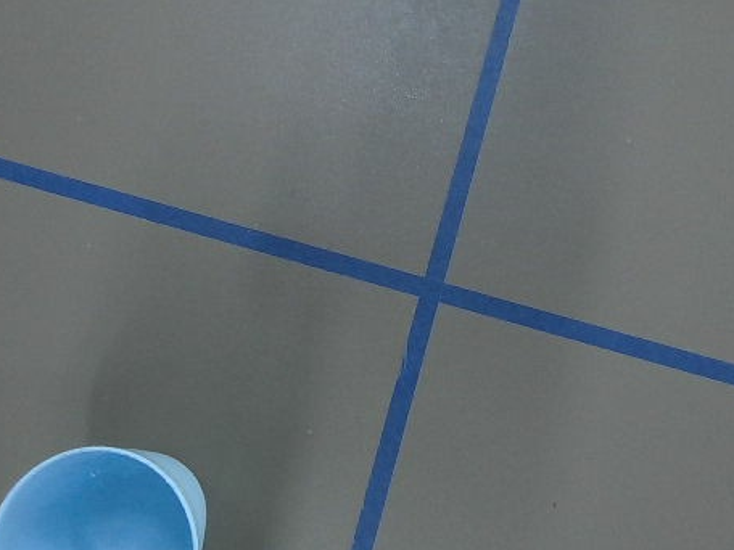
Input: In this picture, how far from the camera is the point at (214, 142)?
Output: 37.9cm
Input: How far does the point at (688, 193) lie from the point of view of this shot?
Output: 39.2cm
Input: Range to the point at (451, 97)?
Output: 39.0cm
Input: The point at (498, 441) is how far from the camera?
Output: 36.9cm
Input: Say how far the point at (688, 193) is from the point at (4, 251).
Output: 35.1cm
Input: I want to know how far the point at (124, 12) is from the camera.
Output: 38.4cm
